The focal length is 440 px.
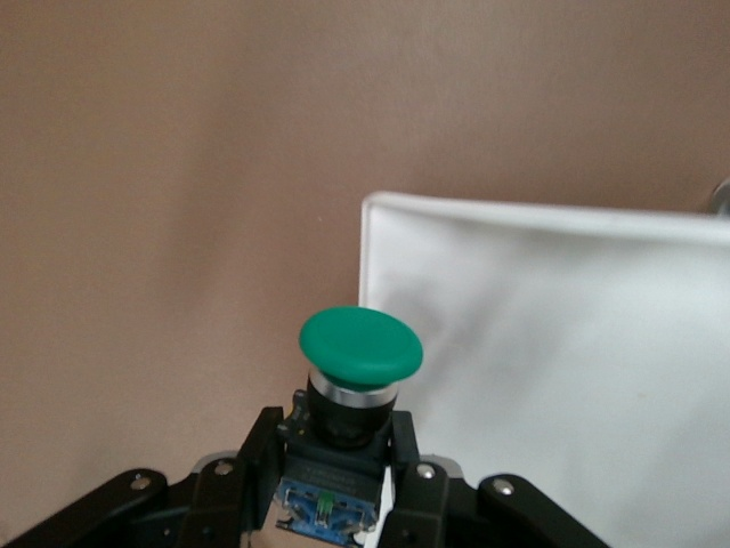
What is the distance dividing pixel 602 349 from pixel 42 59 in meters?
0.393

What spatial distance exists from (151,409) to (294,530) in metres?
0.255

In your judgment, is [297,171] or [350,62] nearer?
[350,62]

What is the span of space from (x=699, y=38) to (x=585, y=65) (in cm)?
5.4

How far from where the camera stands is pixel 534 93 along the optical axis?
24.3 cm

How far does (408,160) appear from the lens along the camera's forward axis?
0.265 m

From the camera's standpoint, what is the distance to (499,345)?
0.260m

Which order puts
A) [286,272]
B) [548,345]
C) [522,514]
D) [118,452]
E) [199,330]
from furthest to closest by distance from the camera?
[118,452]
[199,330]
[286,272]
[548,345]
[522,514]

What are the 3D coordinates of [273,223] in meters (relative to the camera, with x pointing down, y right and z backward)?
(-0.035, -0.062, -0.291)

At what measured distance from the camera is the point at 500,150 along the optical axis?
25.4 cm

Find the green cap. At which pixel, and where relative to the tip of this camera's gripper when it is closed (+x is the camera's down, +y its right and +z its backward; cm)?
(361,346), offset (-3.8, 0.9, 2.5)

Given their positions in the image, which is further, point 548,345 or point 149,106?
point 149,106

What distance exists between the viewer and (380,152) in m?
0.266

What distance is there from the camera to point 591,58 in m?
0.234

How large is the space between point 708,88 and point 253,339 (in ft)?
1.018

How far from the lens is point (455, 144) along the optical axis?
0.258 metres

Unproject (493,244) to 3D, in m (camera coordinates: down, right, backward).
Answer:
(-0.018, 0.072, -0.252)

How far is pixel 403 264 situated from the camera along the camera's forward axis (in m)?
0.271
